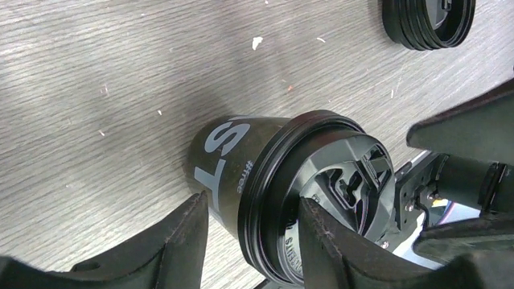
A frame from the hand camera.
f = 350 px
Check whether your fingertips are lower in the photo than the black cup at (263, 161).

yes

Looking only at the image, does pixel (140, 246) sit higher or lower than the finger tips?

lower

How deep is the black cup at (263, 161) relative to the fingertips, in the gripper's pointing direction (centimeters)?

1.0 cm

